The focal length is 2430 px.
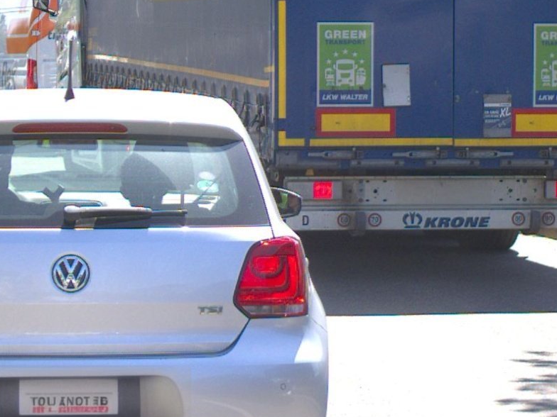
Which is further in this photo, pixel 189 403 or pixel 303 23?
pixel 303 23

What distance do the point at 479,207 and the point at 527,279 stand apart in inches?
26.6

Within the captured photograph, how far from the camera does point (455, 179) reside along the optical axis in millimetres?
20494

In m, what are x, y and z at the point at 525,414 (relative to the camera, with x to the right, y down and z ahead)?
(1.10, 0.92, 11.02)

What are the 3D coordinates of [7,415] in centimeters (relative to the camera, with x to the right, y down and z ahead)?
(-81, 62, 727)

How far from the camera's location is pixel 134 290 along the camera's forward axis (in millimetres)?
7330

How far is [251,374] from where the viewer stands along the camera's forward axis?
7.33 m

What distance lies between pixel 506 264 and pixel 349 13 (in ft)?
9.96

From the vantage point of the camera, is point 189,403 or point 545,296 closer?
point 189,403

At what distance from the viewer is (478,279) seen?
57.8ft

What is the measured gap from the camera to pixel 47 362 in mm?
7299

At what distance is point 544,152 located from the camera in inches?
674

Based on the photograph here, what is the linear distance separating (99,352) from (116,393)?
146mm

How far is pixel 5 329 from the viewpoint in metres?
7.25

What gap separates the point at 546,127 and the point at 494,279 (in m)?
1.22

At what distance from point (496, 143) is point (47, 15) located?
2287 centimetres

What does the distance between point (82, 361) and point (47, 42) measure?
31719 millimetres

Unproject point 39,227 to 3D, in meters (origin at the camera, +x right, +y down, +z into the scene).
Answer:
(-0.84, 0.07, 8.57)

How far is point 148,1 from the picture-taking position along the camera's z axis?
85.2 feet

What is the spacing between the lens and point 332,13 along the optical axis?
55.2ft
